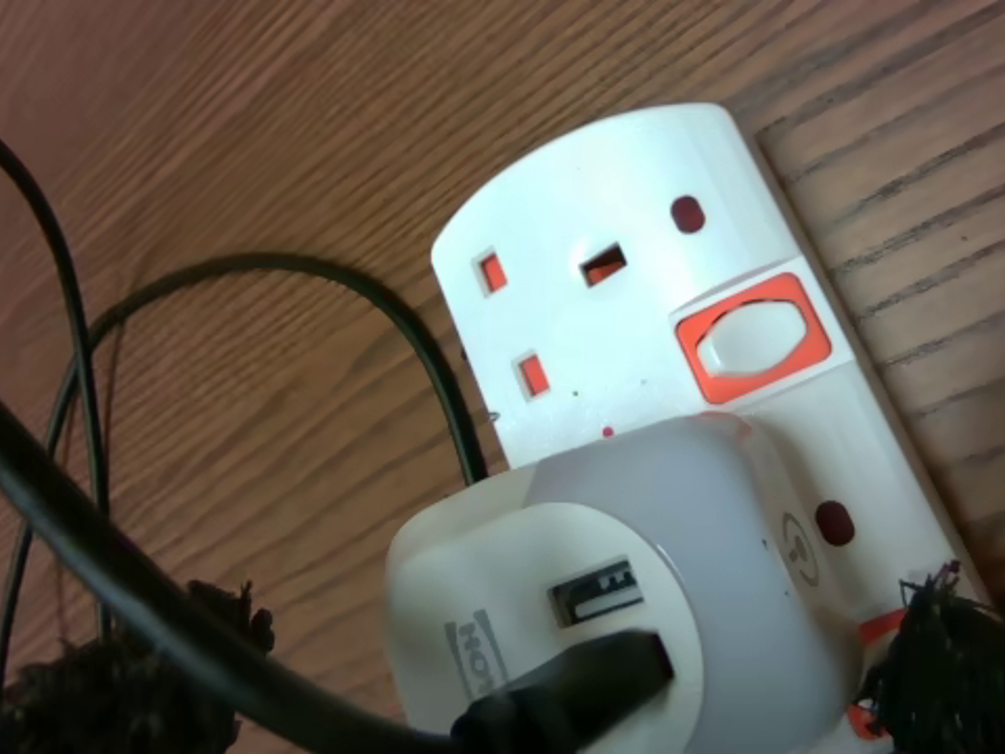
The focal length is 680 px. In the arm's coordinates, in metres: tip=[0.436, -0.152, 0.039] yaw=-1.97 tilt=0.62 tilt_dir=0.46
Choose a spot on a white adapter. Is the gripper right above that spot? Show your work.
White adapter: pixel (545, 566)
Spot straight below the gripper: (576, 623)
Error right in the picture ≈ 0.000 m
Error up in the picture ≈ 0.011 m
Picture right, in the arm's axes = (cos(yaw), sin(yaw)) = (cos(-1.97), sin(-1.97)) = (-0.389, -0.921)
Picture up, in the arm's axes = (-sin(yaw), cos(yaw)) = (0.921, -0.389)
Move = error right × picture right + error up × picture up = 0.000 × (-0.389, -0.921) + 0.011 × (0.921, -0.389) = (0.010, -0.004) m
Goal = tip + move = (0.436, -0.152) + (0.010, -0.004) = (0.446, -0.156) m
Distance to move = √(0.010² + (-0.004)²) = 0.011 m
Lined up (within 0.02 m)? 0.011 < 0.02, so yes
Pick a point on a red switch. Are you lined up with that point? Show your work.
Red switch: pixel (876, 631)
Spot straight below the gripper: (576, 623)
Error right in the picture ≈ 0.037 m
Error up in the picture ≈ -0.003 m
Picture right, in the arm's axes = (cos(yaw), sin(yaw)) = (cos(-1.97), sin(-1.97)) = (-0.389, -0.921)
Picture up, in the arm's axes = (-sin(yaw), cos(yaw)) = (0.921, -0.389)
Move = error right × picture right + error up × picture up = 0.037 × (-0.389, -0.921) + (-0.003) × (0.921, -0.389) = (-0.017, -0.033) m
Goal = tip + move = (0.436, -0.152) + (-0.017, -0.033) = (0.419, -0.185) m
Distance to move = √((-0.017)² + (-0.033)²) = 0.037 m
Lined up (within 0.02 m)? 0.037 ≥ 0.02, so no
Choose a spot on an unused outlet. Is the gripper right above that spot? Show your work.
Unused outlet: pixel (545, 315)
Spot straight below the gripper: (576, 623)
Error right in the picture ≈ -0.021 m
Error up in the picture ≈ 0.044 m
Picture right, in the arm's axes = (cos(yaw), sin(yaw)) = (cos(-1.97), sin(-1.97)) = (-0.389, -0.921)
Picture up, in the arm's axes = (-sin(yaw), cos(yaw)) = (0.921, -0.389)
Move = error right × picture right + error up × picture up = -0.021 × (-0.389, -0.921) + 0.044 × (0.921, -0.389) = (0.049, 0.002) m
Goal = tip + move = (0.436, -0.152) + (0.049, 0.002) = (0.485, -0.150) m
Distance to move = √(0.049² + 0.002²) = 0.049 m
Lined up (within 0.02 m)? 0.049 ≥ 0.02, so no
